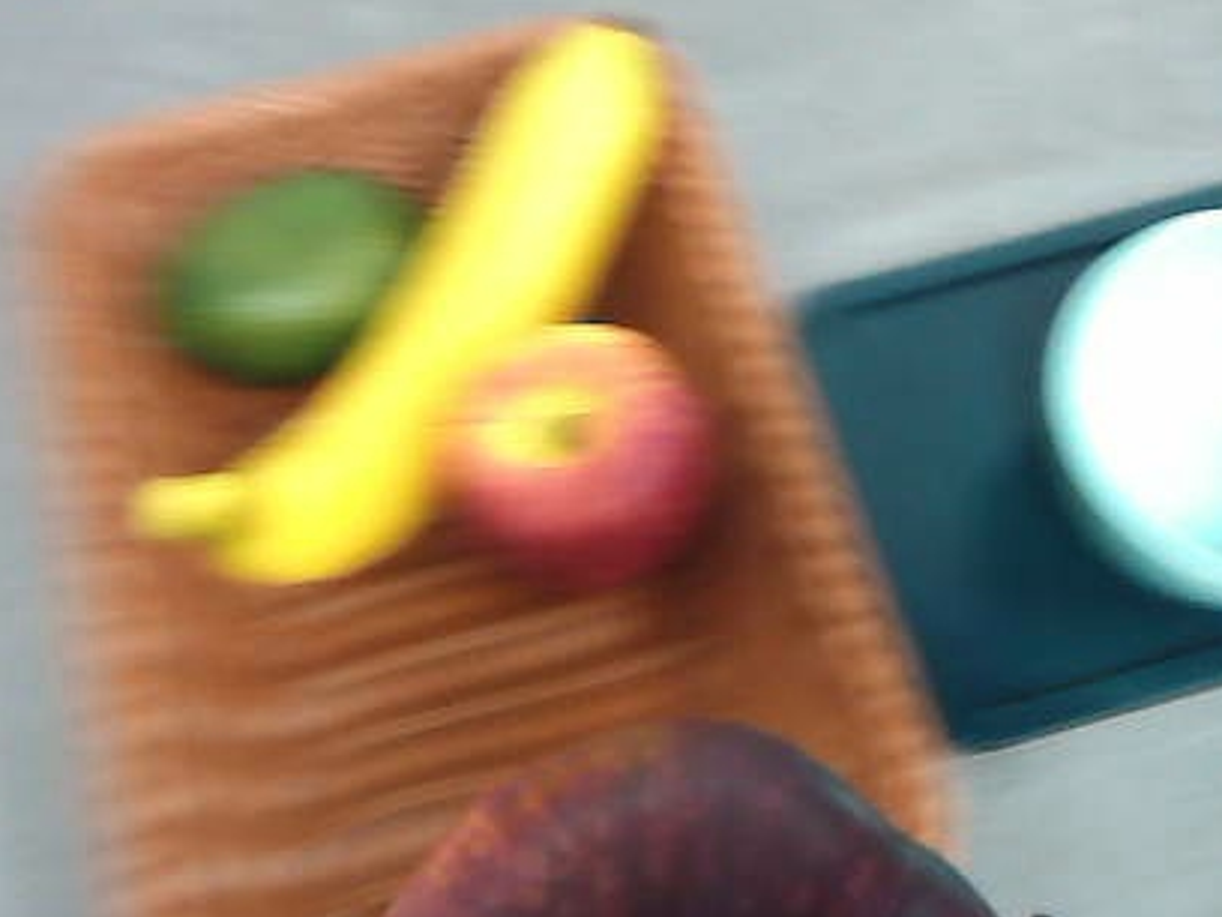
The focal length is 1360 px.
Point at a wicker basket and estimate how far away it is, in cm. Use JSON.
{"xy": [238, 789], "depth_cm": 36.6}
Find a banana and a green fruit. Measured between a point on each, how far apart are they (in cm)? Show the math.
Banana: at (447, 292), depth: about 38.0 cm
Green fruit: at (283, 274), depth: about 38.6 cm
Offset across the image: about 4.8 cm
Depth offset = 38.6 - 38.0 = 0.6 cm
Total distance = sqrt(offset across the image^2 + depth offset^2) = sqrt(4.8^2 + 0.6^2) = 4.8 cm
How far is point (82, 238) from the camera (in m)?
0.39
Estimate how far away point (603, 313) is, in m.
0.43
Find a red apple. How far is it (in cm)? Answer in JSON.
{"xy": [582, 451], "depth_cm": 34.9}
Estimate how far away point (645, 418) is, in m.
0.35
